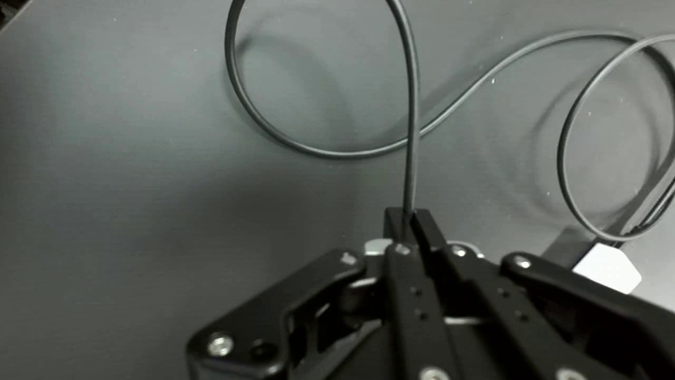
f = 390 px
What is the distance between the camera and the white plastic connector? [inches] 11.9 inches
